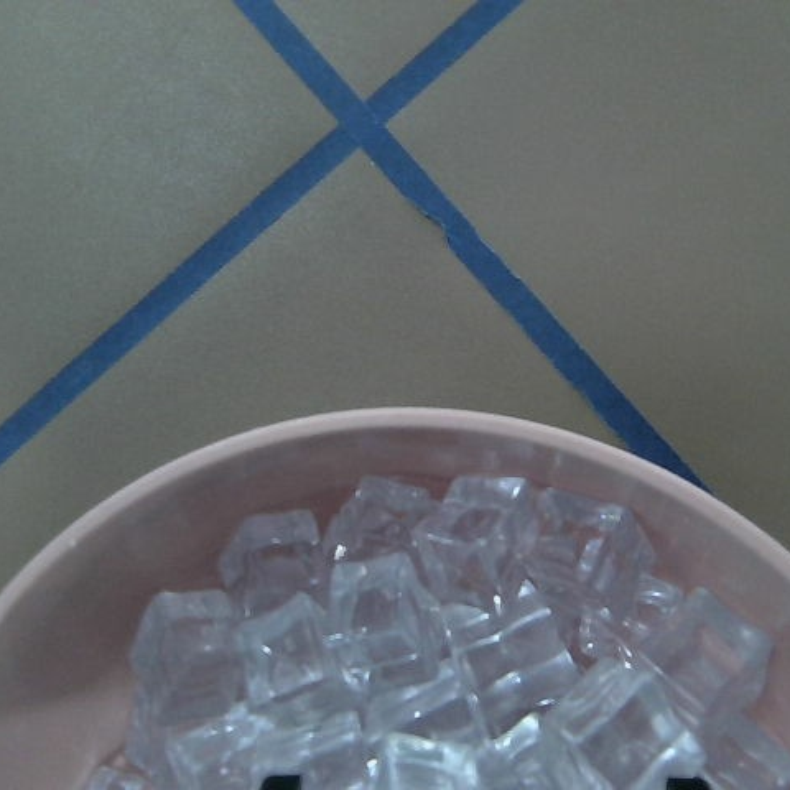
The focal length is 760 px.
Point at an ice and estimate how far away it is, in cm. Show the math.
Pixel: (274, 560)
Edge pixels: (221, 574), (319, 546)
Span in pixels = √((319 − 221)² + (574 − 546)²) = 102 px
True span ≈ 2.6 cm
Distance = focal length × true span / span in pixels = 760 × 2.6 / 102 = 19.4 cm
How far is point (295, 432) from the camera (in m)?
0.139
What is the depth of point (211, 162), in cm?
24.6
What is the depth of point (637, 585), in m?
0.173
